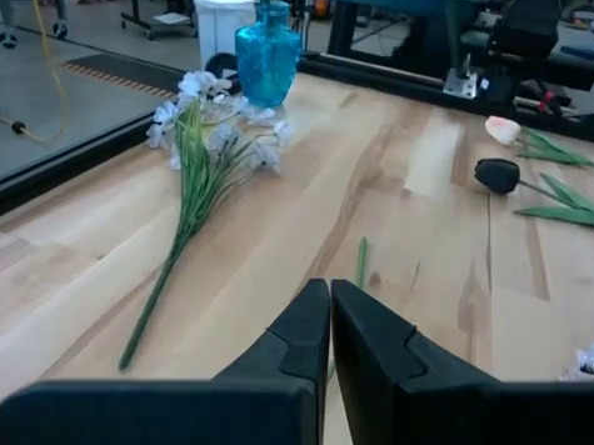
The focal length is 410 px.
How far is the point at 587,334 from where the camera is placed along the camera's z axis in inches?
11.05

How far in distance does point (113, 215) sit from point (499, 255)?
32.3 cm

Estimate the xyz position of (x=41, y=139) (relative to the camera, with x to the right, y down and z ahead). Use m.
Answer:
(-1.385, -0.452, 2.170)

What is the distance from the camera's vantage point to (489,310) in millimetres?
288

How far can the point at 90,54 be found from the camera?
3.473 m

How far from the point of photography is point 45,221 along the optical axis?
0.304m

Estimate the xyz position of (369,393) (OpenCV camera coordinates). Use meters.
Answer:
(0.013, 0.030, 0.070)

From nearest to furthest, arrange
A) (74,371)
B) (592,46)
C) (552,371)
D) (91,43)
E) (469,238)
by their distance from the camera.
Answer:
(74,371) < (552,371) < (469,238) < (592,46) < (91,43)

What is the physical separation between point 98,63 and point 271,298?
12.190 feet

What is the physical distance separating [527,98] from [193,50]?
12.848ft

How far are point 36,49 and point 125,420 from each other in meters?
4.319

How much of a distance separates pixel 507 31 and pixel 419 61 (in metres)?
0.468

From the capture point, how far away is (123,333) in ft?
0.763

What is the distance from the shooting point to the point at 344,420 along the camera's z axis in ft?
0.677

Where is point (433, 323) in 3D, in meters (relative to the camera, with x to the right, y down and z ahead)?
(0.091, 0.068, 0.272)

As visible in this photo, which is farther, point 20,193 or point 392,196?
point 392,196

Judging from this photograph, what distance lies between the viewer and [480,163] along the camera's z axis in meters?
0.439

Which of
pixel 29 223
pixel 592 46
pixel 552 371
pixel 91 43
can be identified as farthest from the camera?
pixel 91 43

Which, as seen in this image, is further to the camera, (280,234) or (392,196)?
(392,196)

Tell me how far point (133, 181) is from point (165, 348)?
19.0cm

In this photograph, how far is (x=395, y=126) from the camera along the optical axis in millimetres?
570

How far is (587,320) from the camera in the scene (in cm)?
29.3

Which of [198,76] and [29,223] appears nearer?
[29,223]
